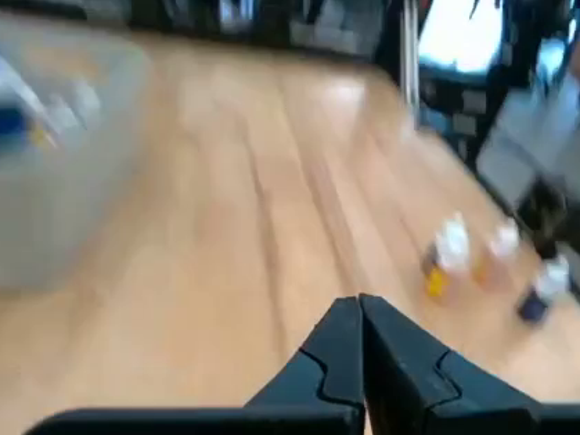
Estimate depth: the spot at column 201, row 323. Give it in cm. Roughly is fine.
26

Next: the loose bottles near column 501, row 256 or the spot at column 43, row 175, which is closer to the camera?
spot at column 43, row 175

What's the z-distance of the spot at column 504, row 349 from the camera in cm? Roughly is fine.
29

